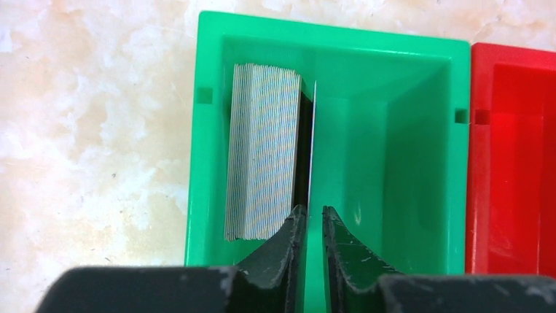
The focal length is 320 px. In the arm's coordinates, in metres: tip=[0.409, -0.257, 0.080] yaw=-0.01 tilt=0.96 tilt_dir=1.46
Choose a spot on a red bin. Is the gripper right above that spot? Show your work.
Red bin: pixel (541, 222)
Going straight down, the gripper lands at: (301, 210)
Gap right in the image ≈ 0.176 m
Gap up in the image ≈ -0.009 m
Image right, in the arm's axes = (cos(yaw), sin(yaw)) = (cos(-0.01), sin(-0.01)) = (1.000, -0.010)
Image up, in the arm's axes = (-sin(yaw), cos(yaw)) = (0.010, 1.000)
Move = gap right × image right + gap up × image up = 0.176 × (1.000, -0.010) + (-0.009) × (0.010, 1.000) = (0.176, -0.011) m
Goal = tip + move = (0.409, -0.257) + (0.176, -0.011) = (0.585, -0.268) m
Length of the move = √(0.176² + (-0.011)²) = 0.176 m
Lined up (within 0.02 m)? 0.176 ≥ 0.02, so no
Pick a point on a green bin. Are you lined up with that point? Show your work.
Green bin: pixel (391, 78)
Going straight down, the gripper lands at: (301, 210)
Gap right in the image ≈ 0.041 m
Gap up in the image ≈ 0.071 m
Image right, in the arm's axes = (cos(yaw), sin(yaw)) = (cos(-0.01), sin(-0.01)) = (1.000, -0.010)
Image up, in the arm's axes = (-sin(yaw), cos(yaw)) = (0.010, 1.000)
Move = gap right × image right + gap up × image up = 0.041 × (1.000, -0.010) + 0.071 × (0.010, 1.000) = (0.042, 0.071) m
Goal = tip + move = (0.409, -0.257) + (0.042, 0.071) = (0.451, -0.186) m
Length of the move = √(0.042² + 0.071²) = 0.082 m
Lined up (within 0.02 m)? 0.082 ≥ 0.02, so no
